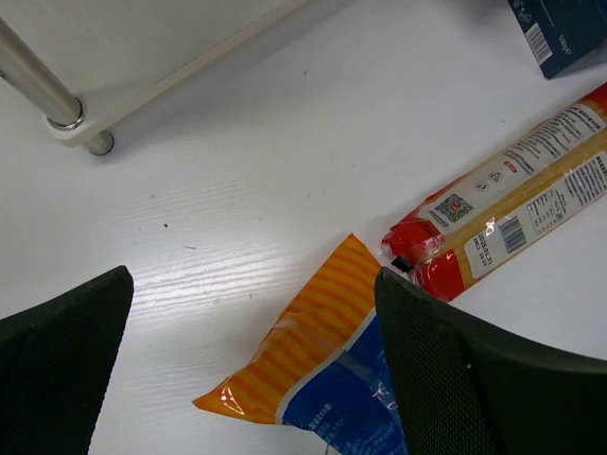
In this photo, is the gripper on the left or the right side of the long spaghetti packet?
Left.

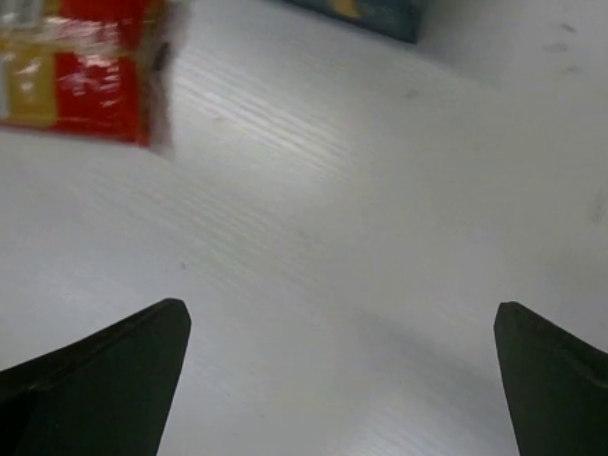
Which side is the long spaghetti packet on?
Left.

